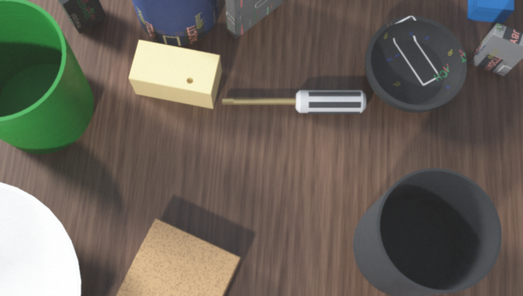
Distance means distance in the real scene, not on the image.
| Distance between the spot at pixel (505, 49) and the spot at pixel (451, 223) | 154 mm |
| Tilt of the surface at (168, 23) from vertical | 0° |
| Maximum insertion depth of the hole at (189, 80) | 4 mm |
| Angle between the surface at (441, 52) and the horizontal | 49° |
